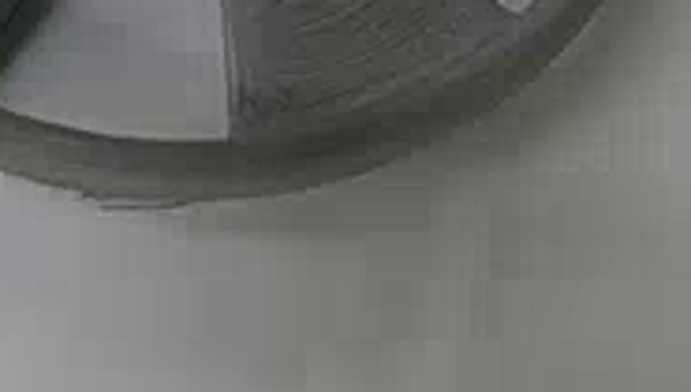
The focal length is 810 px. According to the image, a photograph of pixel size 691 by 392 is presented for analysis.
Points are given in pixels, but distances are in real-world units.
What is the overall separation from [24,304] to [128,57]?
0.08m

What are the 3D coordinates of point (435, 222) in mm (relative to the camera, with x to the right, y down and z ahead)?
(30, 9, 265)

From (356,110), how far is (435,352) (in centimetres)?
8.4

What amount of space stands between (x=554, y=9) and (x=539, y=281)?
3.60 inches

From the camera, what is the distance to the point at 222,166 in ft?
0.74

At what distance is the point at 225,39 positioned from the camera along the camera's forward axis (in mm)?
254

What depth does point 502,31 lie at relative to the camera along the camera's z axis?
22.6cm

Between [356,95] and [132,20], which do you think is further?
[132,20]

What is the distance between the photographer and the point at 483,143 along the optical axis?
0.27m

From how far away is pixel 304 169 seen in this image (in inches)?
9.02

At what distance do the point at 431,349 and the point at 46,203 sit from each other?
4.99 inches

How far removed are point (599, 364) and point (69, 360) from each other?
0.17 metres

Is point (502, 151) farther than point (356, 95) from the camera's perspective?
Yes

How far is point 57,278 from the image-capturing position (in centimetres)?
26.6

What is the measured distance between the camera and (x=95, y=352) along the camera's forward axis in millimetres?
264

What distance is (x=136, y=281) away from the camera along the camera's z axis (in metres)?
0.27

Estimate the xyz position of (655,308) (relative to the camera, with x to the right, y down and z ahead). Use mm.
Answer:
(105, 38, 261)

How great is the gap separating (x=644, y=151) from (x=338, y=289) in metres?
0.11

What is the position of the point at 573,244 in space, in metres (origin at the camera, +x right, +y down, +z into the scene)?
(0.077, 0.016, 0.263)

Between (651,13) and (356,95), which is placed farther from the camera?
(651,13)

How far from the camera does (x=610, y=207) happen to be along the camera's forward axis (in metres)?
0.26
